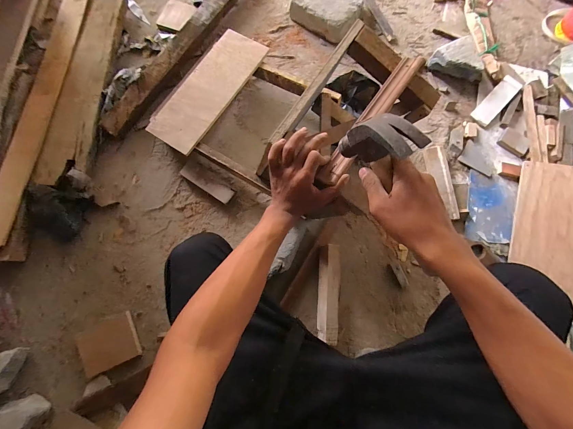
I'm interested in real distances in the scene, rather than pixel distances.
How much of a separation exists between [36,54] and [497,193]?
58.19 inches

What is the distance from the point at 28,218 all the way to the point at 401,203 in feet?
3.01

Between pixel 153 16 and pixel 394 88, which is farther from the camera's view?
pixel 153 16

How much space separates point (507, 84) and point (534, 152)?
0.23 metres

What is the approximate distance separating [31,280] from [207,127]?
0.63 m

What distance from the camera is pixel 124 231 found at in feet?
2.31

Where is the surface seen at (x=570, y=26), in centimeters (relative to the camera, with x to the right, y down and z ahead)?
(90.4, -59.9, 82.5)

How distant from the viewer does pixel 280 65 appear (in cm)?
84.6

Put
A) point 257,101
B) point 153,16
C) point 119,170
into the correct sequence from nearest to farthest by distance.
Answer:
point 119,170 < point 257,101 < point 153,16

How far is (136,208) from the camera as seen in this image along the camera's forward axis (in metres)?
0.72

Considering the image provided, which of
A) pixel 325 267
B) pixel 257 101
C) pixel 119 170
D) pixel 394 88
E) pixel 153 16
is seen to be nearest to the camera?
pixel 394 88

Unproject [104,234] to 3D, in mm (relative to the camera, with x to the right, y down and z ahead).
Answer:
(-498, 56, 707)

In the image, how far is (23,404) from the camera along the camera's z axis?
562mm

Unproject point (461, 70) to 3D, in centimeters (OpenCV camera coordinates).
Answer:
(52.6, -43.2, 77.7)

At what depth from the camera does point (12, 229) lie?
674mm

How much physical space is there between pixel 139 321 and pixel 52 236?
0.34 m

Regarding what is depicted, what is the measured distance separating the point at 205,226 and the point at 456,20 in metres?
1.07

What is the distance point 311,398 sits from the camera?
0.38 meters

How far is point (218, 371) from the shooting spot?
26.7cm

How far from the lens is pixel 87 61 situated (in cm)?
79.1

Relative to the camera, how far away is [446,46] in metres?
0.78

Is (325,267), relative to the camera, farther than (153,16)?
No

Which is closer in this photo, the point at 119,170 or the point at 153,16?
the point at 119,170
